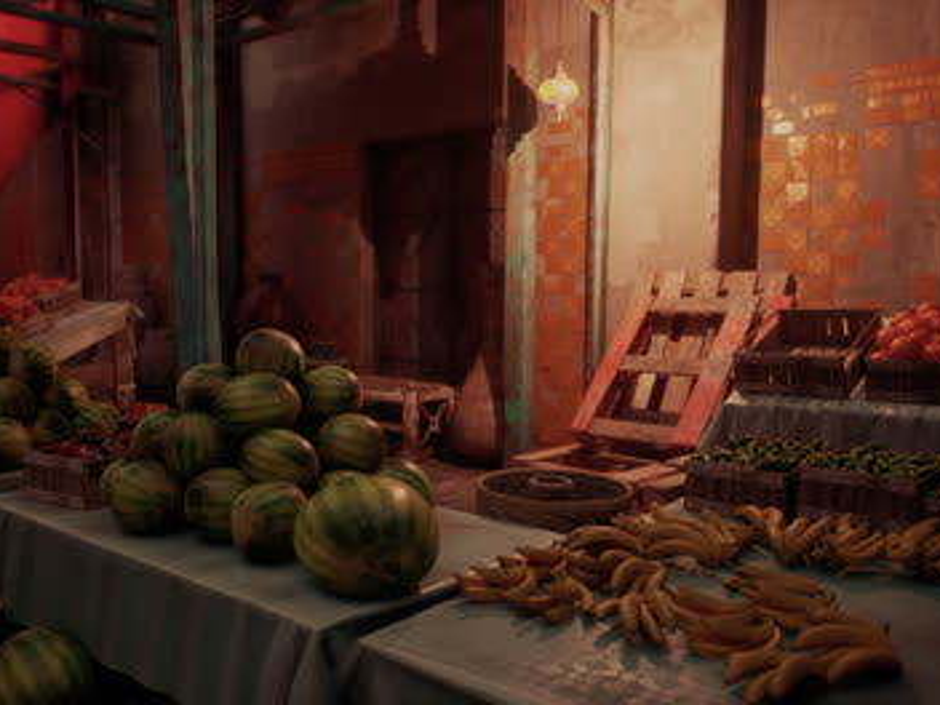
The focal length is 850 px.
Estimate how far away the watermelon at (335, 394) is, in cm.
304.9
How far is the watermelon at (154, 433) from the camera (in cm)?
301.0
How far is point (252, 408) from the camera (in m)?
2.86
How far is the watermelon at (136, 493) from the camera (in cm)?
285.7
